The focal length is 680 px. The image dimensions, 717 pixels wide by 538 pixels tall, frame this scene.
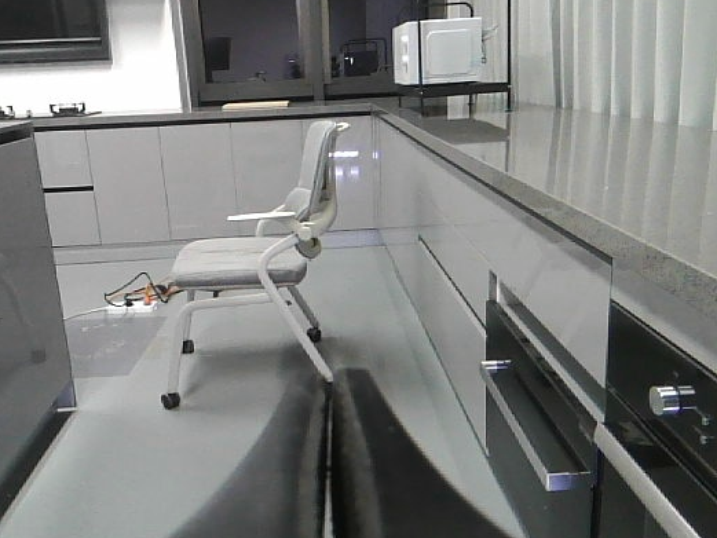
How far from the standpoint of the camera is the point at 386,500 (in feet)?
0.258

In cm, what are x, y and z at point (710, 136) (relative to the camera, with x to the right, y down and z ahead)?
(81.1, -30.6, 161.1)

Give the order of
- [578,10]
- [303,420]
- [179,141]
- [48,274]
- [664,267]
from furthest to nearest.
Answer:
[179,141]
[578,10]
[48,274]
[664,267]
[303,420]

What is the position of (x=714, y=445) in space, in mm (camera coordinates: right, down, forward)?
(345, 171, 685)

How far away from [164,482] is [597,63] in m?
1.910

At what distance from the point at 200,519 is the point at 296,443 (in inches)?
0.81

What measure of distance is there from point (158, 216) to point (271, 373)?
186.7 cm

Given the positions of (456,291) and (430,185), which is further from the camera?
(430,185)

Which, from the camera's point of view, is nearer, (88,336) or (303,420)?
(303,420)

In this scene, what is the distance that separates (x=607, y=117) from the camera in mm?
2178

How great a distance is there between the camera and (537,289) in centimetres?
116.7

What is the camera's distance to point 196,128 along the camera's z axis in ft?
12.373

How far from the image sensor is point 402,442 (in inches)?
3.69

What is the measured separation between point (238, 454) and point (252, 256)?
0.669 metres

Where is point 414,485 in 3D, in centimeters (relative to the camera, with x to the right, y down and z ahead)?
(0.7, 2.6, 8.3)

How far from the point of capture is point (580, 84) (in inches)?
99.09

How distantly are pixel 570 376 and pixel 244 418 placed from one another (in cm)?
127.8

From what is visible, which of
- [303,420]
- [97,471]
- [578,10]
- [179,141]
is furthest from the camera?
[179,141]

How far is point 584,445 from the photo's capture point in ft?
3.385

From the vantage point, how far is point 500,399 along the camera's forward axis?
1369mm

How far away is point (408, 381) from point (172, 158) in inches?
86.17

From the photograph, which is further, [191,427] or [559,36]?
[559,36]

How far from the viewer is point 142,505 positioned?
1689mm
